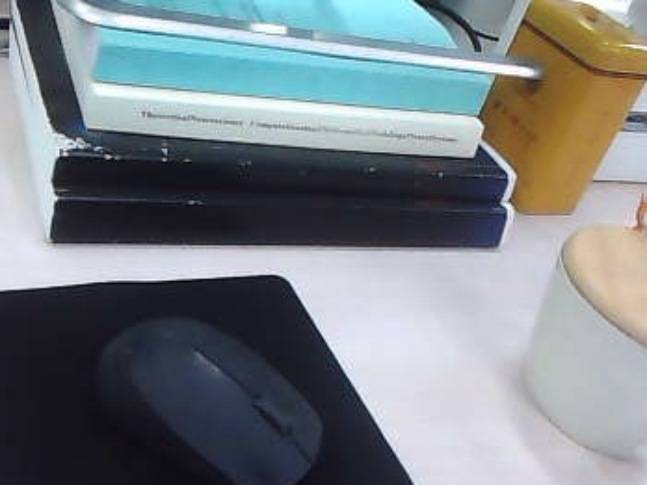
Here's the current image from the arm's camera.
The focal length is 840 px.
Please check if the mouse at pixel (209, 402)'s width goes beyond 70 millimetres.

nope

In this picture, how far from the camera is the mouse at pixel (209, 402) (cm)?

roughly 32.8 centimetres

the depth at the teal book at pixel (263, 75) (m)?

roughly 0.477 metres

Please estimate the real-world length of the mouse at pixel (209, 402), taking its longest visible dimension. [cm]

roughly 9.4 centimetres

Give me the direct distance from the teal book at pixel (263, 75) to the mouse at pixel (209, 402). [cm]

roughly 20.9 centimetres

